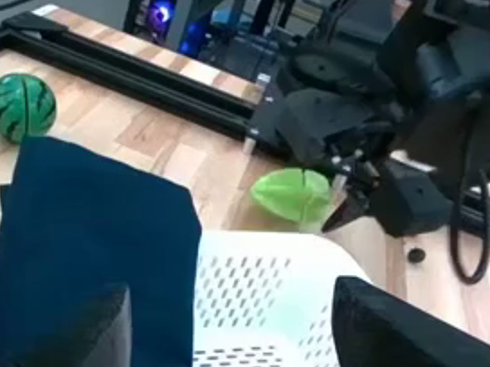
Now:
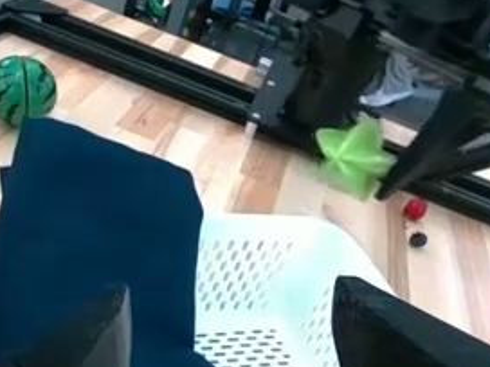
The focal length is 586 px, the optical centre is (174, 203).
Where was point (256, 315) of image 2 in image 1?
[255, 332]
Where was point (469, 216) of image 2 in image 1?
[467, 232]
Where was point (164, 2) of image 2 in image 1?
[164, 17]
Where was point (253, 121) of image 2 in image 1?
[251, 137]
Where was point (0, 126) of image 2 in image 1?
[1, 143]
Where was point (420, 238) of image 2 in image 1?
[418, 253]
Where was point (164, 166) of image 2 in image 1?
[162, 183]
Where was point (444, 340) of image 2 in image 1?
on the gripper
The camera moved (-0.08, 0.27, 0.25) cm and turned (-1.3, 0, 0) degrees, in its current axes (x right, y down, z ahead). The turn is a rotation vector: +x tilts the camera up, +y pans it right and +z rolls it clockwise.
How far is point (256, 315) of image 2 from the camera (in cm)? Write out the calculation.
Match in image 1: (255, 332)
Lens distortion: small
Without the rotation = (255, 332) rotated by (1.3, 0, 0) degrees = (255, 318)
Disparity in y = 318 - 315 = 3 px, too small to triangulate
Depth by eye ~ 40.9 cm
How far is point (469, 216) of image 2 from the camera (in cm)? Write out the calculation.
Match in image 1: (467, 232)
Lens distortion: small
Without the rotation = (467, 232) rotated by (1.3, 0, 0) degrees = (467, 219)
Disparity in y = 219 - 216 = 3 px, too small to triangulate
Depth by eye ~ 65.3 cm
